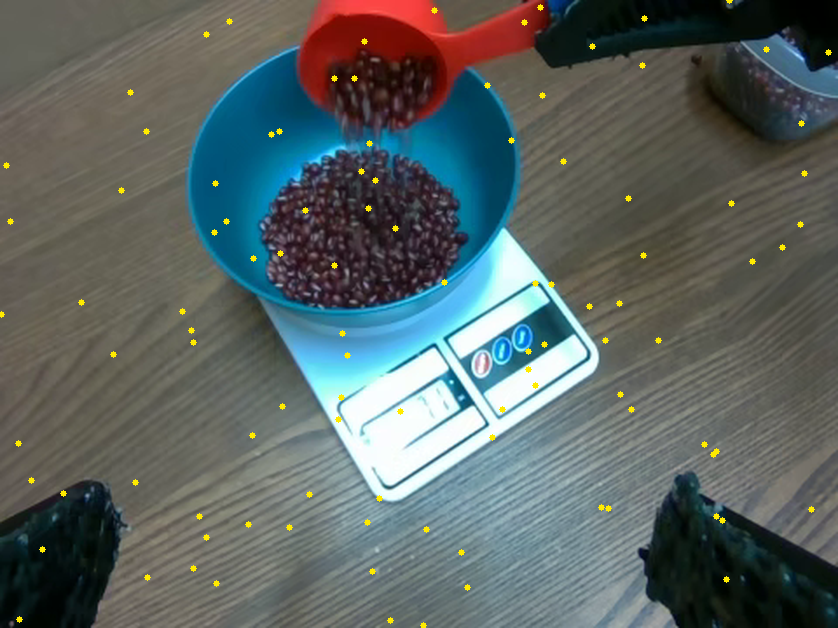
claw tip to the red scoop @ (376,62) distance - 7.8 in
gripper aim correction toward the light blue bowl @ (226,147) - 3.6 in left / 0.7 in up
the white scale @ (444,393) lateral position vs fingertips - 1.1 in right
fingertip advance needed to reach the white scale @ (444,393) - 7.9 in
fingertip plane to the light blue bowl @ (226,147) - 9.9 in
